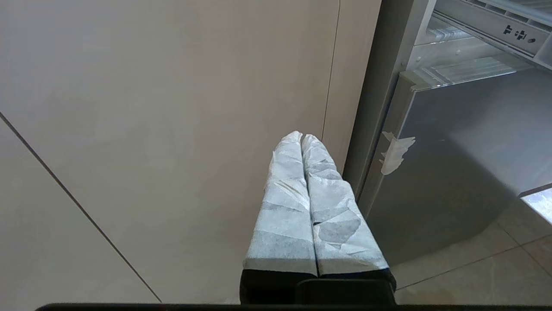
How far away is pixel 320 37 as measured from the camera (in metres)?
0.400

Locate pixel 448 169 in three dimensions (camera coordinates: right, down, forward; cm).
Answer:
(37.8, 2.7, 62.0)

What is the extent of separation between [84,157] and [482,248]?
4.316 feet

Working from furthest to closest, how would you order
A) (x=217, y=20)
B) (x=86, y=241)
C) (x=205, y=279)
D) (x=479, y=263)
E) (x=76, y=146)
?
(x=479, y=263) > (x=205, y=279) > (x=86, y=241) > (x=76, y=146) > (x=217, y=20)

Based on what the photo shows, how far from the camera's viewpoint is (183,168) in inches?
19.20

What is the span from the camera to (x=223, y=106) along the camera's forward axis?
42.7 centimetres

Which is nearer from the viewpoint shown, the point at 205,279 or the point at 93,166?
the point at 93,166

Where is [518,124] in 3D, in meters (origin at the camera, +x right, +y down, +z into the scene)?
(0.498, -0.067, 0.584)

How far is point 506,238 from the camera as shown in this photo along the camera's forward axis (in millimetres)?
1117

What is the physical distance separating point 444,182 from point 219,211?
520 mm

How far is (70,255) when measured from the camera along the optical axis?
55.1 centimetres

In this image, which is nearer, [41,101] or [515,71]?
[41,101]

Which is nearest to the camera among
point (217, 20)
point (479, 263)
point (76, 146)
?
point (217, 20)

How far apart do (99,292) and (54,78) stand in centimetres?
56.5

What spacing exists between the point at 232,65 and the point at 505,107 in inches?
19.91

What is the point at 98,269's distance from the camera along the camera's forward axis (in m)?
0.610

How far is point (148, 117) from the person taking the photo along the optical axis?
1.317ft

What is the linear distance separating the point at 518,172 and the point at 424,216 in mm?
285

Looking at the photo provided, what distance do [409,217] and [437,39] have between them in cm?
46.1

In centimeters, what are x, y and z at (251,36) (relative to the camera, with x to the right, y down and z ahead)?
(-3.3, -15.6, 36.9)

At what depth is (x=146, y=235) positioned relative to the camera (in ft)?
1.906

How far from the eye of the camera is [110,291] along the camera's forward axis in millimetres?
687

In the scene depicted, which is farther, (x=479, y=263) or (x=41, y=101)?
(x=479, y=263)
